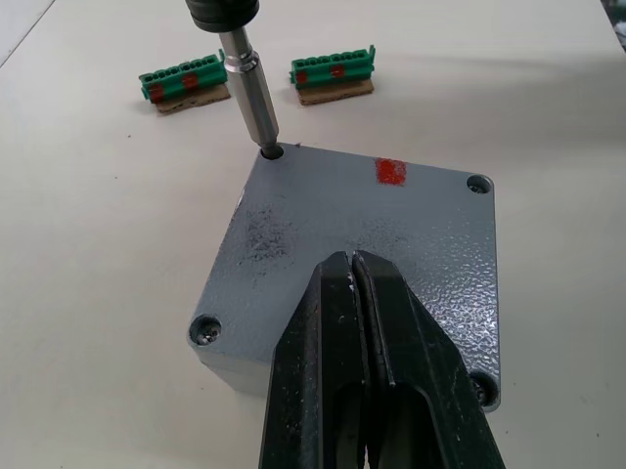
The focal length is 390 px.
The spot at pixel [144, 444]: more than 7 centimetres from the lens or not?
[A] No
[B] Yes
[B]
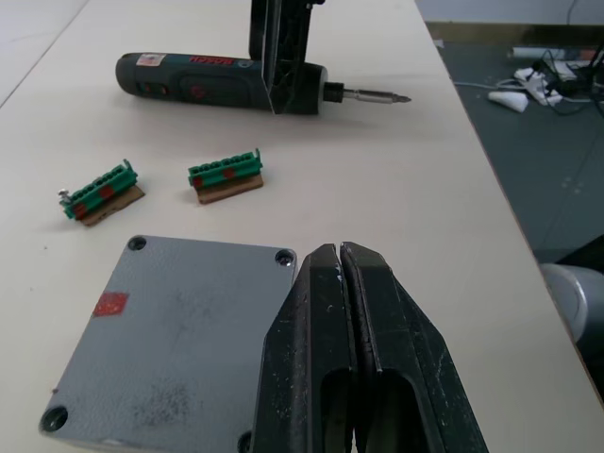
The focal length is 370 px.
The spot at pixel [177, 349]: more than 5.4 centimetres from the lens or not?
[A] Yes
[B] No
[A]
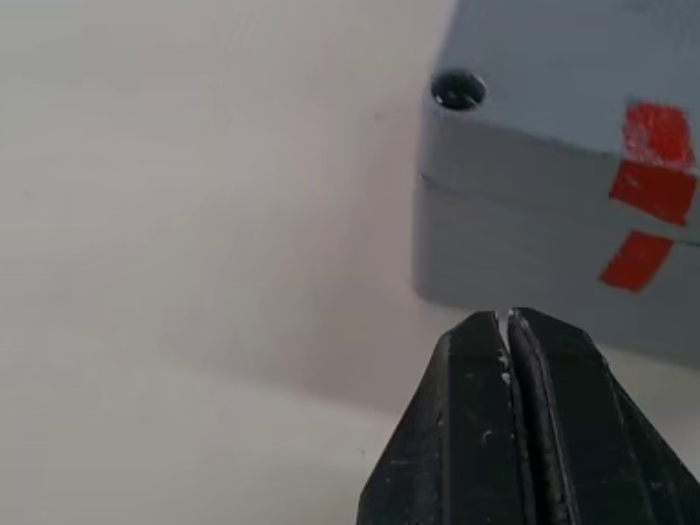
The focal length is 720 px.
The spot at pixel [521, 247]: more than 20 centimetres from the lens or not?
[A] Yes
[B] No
[B]
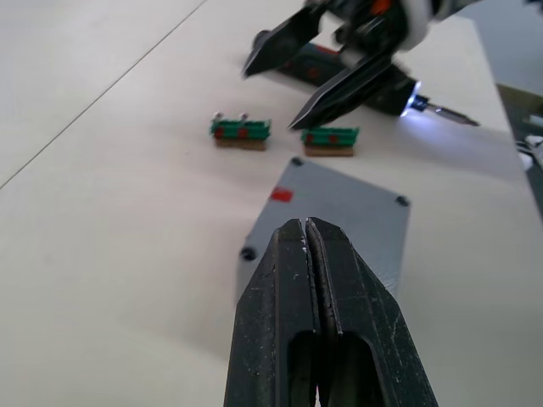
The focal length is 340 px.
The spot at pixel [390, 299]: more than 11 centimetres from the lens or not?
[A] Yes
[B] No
[B]
